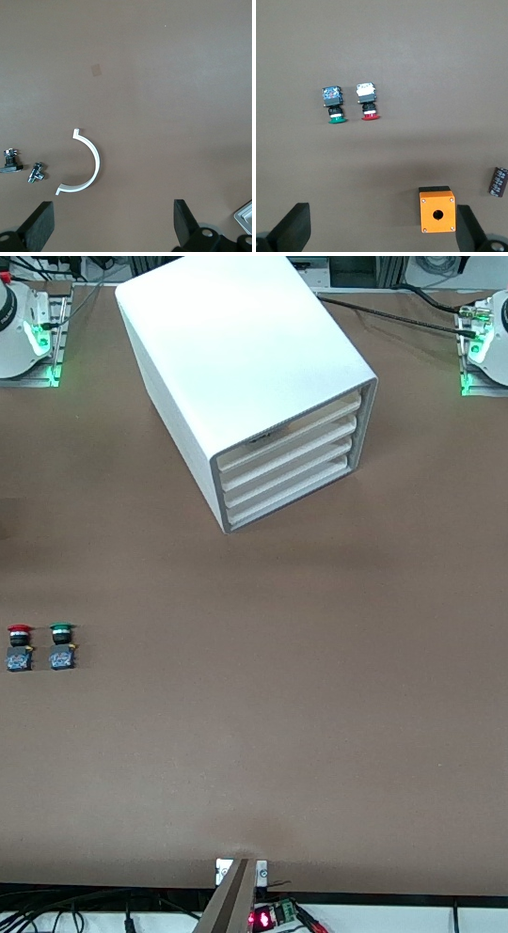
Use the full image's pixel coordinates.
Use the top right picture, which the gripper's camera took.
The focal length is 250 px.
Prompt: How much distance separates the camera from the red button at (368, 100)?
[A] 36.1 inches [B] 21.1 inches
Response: [B]

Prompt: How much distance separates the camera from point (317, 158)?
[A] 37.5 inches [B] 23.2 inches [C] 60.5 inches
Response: [B]

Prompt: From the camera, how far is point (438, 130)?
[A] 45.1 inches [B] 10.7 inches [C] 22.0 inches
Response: [C]

